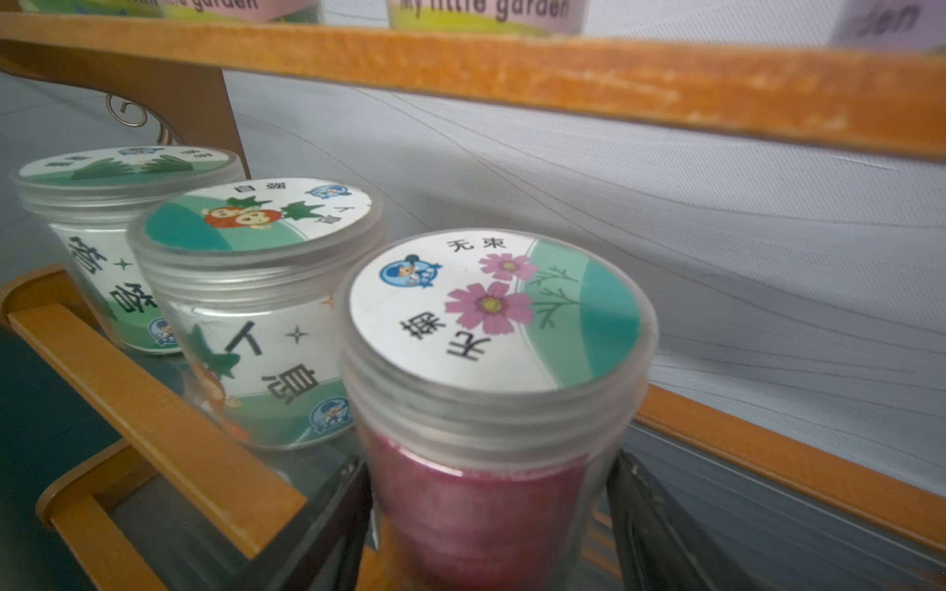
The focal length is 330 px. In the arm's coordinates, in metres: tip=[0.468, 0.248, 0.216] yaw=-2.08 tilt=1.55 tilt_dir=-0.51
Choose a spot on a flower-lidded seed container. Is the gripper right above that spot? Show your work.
Flower-lidded seed container: pixel (491, 316)
Where the gripper would land: (486, 476)
Gap right in the image ≈ -0.003 m
Gap up in the image ≈ 0.007 m
Image right, in the arm's axes = (cos(yaw), sin(yaw)) = (cos(-2.08), sin(-2.08)) = (-0.487, -0.873)
Image up, in the arm's axes = (-sin(yaw), cos(yaw)) = (0.873, -0.487)
Move = gap right × image right + gap up × image up = -0.003 × (-0.487, -0.873) + 0.007 × (0.873, -0.487) = (0.008, -0.001) m
New position = tip + move = (0.468, 0.248) + (0.008, -0.001) = (0.476, 0.247) m
Length of the move = √(0.008² + (-0.001)²) = 0.008 m
Lined up (within 0.02 m)? 0.008 < 0.02, so yes
